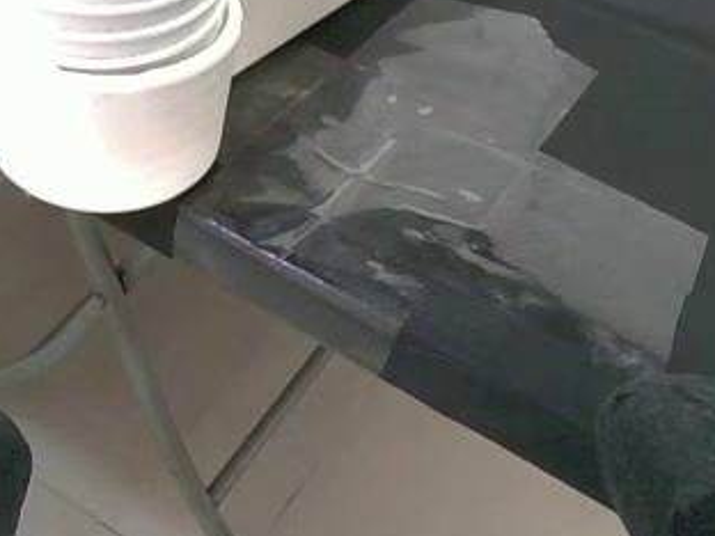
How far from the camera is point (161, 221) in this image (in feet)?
0.786

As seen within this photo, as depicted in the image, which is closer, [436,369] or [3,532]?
[3,532]

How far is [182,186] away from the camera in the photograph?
0.761 ft

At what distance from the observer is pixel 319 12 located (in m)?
0.278

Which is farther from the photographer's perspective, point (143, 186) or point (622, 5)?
point (622, 5)

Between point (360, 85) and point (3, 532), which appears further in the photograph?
point (360, 85)

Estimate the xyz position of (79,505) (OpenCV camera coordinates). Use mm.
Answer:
(-264, 226, 863)

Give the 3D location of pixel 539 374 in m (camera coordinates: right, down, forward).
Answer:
(0.041, 0.024, 0.215)

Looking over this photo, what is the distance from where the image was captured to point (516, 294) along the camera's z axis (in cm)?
23.0

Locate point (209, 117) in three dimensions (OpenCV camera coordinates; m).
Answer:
(-0.034, -0.035, 0.217)

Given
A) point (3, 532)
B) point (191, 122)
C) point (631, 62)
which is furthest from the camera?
point (631, 62)

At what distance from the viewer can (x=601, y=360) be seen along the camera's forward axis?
0.724ft

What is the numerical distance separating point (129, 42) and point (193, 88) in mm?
22

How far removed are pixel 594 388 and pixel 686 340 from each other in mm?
30

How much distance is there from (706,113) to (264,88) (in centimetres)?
13.1

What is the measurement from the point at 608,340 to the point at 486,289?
3.0 centimetres

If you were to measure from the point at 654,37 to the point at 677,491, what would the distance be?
25.5cm

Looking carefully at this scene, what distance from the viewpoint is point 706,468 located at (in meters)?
0.082

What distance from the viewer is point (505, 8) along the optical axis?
31.0 centimetres

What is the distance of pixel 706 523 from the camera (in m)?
0.081

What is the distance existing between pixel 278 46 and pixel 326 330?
0.291ft

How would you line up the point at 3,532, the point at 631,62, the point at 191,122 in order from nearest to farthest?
the point at 3,532, the point at 191,122, the point at 631,62

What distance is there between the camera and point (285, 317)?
0.770 ft
